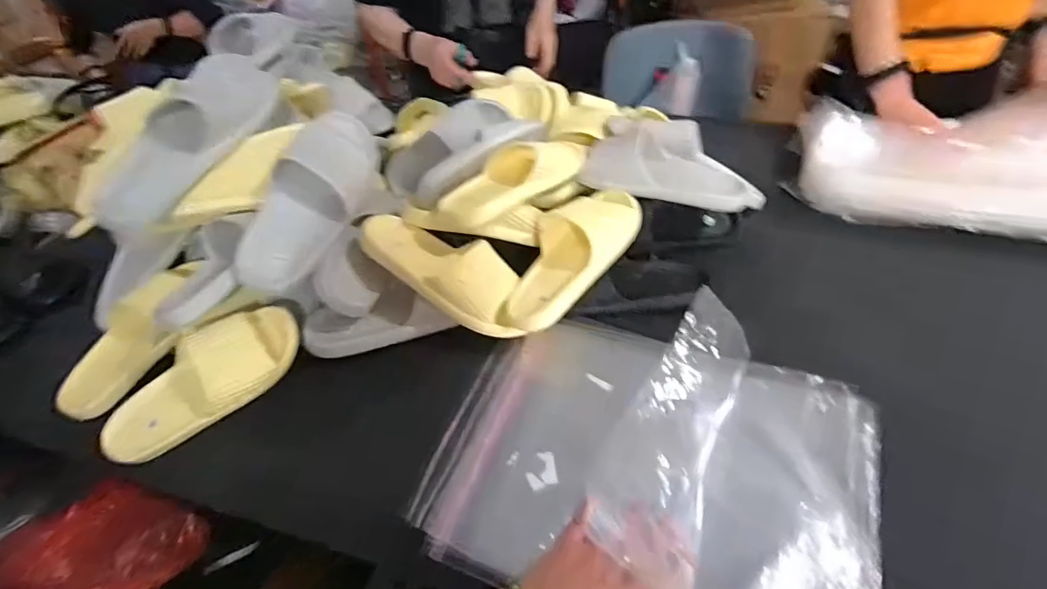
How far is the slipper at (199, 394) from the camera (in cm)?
60.2
